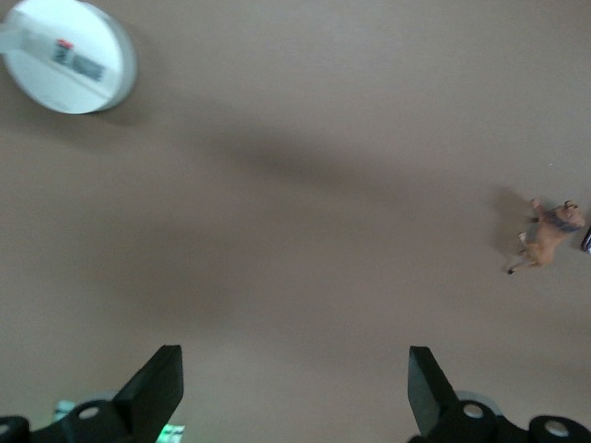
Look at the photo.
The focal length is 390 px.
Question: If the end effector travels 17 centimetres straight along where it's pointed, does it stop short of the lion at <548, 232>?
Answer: Yes.

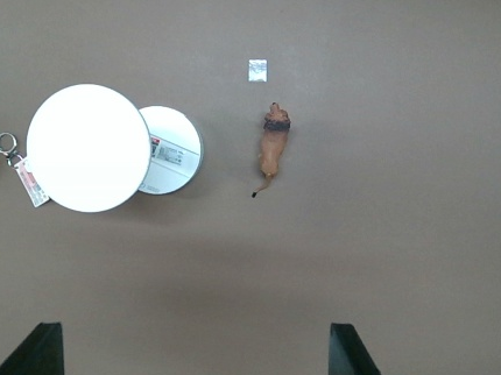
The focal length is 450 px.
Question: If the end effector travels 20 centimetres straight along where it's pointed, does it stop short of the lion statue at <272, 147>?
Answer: Yes.

